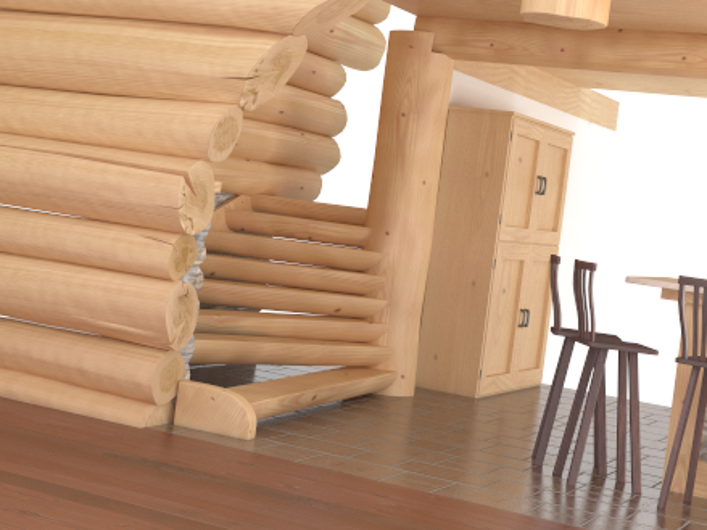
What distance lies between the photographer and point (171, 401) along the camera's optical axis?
8857mm

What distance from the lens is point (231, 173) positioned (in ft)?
37.4

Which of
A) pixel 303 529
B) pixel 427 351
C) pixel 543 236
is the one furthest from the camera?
pixel 543 236

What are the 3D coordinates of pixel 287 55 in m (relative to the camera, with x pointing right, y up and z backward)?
(-0.40, 1.26, -8.52)

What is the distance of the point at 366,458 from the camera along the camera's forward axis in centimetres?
854

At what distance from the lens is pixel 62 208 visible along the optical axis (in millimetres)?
8846

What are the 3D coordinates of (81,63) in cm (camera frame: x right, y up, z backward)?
(-171, 126, -882)

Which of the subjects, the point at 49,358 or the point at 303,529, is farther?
the point at 49,358

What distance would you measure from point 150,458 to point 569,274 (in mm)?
9359

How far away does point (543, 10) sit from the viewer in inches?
292

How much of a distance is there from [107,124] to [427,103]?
342 cm

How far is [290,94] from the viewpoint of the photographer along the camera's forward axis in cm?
1213

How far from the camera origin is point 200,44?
27.9 feet

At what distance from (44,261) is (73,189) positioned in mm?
549

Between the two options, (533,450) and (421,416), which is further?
(421,416)

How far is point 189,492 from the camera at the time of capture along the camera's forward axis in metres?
6.95

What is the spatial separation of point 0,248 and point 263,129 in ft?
10.8

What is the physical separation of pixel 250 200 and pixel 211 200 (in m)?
3.20

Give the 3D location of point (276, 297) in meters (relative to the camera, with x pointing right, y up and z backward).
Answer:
(-0.59, -0.24, -10.87)

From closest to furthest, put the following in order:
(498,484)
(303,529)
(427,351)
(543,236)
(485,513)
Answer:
(303,529)
(485,513)
(498,484)
(427,351)
(543,236)

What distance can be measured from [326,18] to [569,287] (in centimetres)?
865

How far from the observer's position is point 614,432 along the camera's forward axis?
11.1m

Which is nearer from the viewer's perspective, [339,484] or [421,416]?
[339,484]
